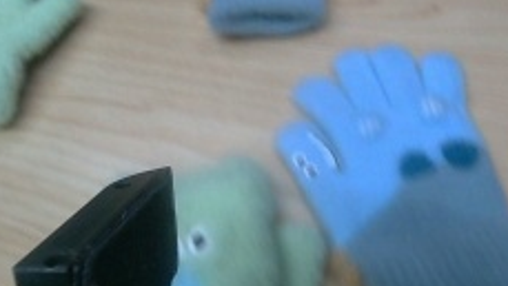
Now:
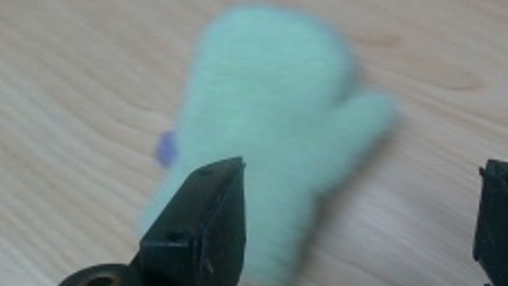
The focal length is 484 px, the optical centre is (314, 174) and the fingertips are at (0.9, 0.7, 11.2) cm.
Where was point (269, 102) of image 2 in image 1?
out of view
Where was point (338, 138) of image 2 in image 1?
[33, 20]
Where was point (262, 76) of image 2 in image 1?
out of view
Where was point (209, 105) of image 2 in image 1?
out of view
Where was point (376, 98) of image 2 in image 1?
out of view
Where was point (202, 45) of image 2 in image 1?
out of view
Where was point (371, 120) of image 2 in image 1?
[59, 5]
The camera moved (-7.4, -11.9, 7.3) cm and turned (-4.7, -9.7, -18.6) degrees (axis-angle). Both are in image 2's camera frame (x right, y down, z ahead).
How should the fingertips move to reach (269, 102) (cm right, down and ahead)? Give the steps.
Same point in image 1: out of view, so can't triangulate
Depth by eye ≈ 18.4 cm
Right of the camera = (x - centre x) × depth / focal length = (269 - 314) × 18.4 / 484 = -1.7 cm
Down from the camera = (y - centre y) × depth / focal length = (102 - 174) × 18.4 / 484 = -2.7 cm
Offset = (right, down, depth) - fingertips = (-1.7, -2.7, 18.4) - (0.9, 0.7, 11.2) = (-2.6, -3.4, 7.2) cm
If I closed now, would that point be between the fingertips? no
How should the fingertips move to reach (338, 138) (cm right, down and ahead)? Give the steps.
Same point in image 1: (33, 20)
Lens distortion: small
Without the rotation = (33, 20) rotated by (4.7, 9.7, 18.6) degrees = (190, -79)
Disparity in y = -79 - 138 = -217 px
Pixels from centre = -79 - 174 = -253 px
Depth = (focal length × move down - pixels from centre × move ahead) / disparity = (484 × (-11.9) - (-253) × 7.3) / (-217) = (-5759.6 - (-1846.9)) / (-217) = -3912.7 / (-217) = 18.0 cm
Right of the camera = (x - centre x) × depth / focal length = (338 - 314) × 18.0 / 484 = 0.9 cm
Down from the camera = (y - centre y) × depth / focal length = (138 - 174) × 18.0 / 484 = -1.3 cm
Offset = (right, down, depth) - fingertips = (0.9, -1.3, 18.0) - (0.9, 0.7, 11.2) = (0.0, -2.0, 6.8) cm
If I closed now, would that point be between the fingertips? no
